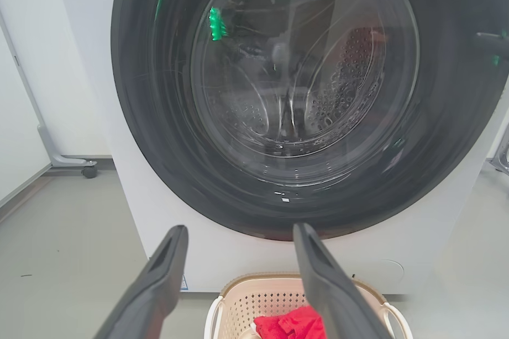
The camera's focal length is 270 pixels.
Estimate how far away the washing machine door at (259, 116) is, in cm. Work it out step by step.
Real size ~ 42.8 cm
Endpoints: (125, 116), (491, 116)
Size in pixels = 491 - 125 = 366 px
Depth = focal length * real size / size in pixels = 270 * 42.8 / 366 = 31.6 cm
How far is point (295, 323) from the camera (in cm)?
41.6
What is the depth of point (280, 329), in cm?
41.9
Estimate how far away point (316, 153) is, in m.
0.374
